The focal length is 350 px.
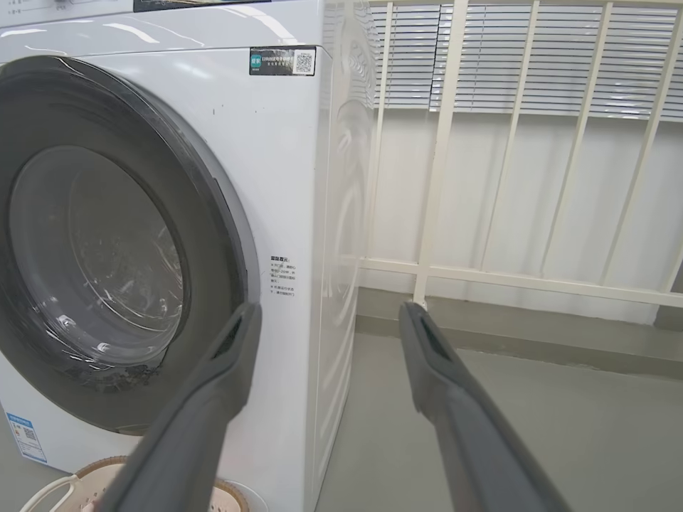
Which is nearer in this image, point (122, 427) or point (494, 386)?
point (122, 427)

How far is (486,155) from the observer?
3.892 feet

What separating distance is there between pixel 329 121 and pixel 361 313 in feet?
2.939

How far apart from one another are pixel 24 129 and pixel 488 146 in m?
1.186

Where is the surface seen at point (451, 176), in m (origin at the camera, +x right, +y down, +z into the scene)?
(0.370, -0.272, 1.222)

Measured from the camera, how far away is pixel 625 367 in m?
1.180

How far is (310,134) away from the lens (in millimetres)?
349

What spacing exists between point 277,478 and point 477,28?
124.9 cm

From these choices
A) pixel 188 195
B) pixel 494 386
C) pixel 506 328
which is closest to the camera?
pixel 188 195

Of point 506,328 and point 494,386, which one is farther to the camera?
point 506,328

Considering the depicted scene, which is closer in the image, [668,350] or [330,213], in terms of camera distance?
[330,213]

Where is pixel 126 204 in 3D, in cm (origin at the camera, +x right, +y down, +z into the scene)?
(-27.9, -6.7, 43.4)

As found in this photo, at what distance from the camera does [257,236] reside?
15.41 inches

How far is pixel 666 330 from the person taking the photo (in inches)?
51.31

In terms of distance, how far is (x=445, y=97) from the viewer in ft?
3.527

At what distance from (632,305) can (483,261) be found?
0.574 m

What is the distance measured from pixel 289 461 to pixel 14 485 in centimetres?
56.5

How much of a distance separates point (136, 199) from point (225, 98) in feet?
0.590

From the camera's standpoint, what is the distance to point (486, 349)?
1.264 metres

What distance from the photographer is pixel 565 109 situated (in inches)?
42.37

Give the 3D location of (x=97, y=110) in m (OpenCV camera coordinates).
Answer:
(-0.252, -0.151, 0.340)

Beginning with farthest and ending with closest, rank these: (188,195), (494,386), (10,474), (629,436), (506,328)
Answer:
(506,328) → (494,386) → (629,436) → (10,474) → (188,195)

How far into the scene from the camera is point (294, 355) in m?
0.426
